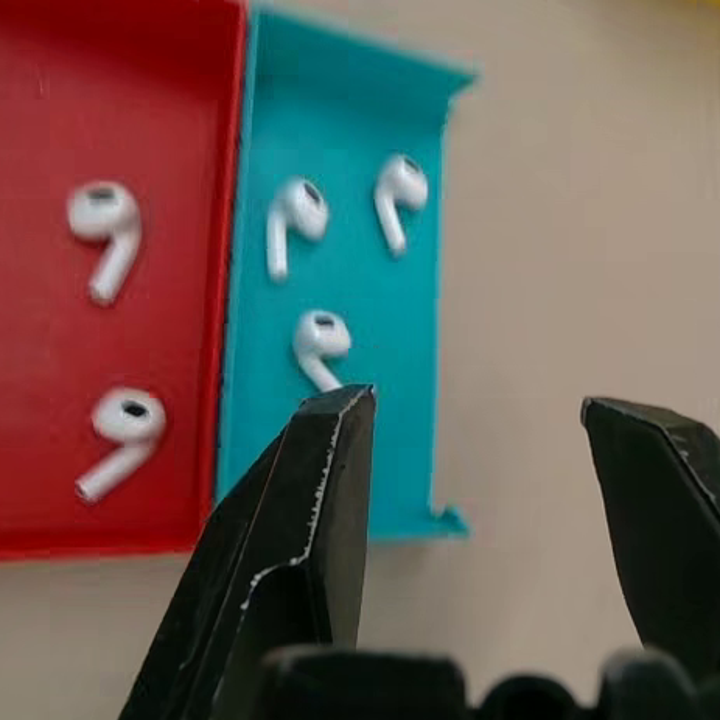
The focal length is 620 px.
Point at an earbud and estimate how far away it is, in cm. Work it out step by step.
Position in the image: (103, 210)
Opposite edges: (93, 182), (123, 282)
Size in pixels = √((123 − 93)² + (282 − 182)²) = 104 px
Real size ≈ 3.0 cm
Depth = focal length × real size / size in pixels = 620 × 3.0 / 104 = 17.9 cm
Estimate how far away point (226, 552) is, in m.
0.064
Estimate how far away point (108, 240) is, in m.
0.175
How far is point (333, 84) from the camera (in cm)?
20.1
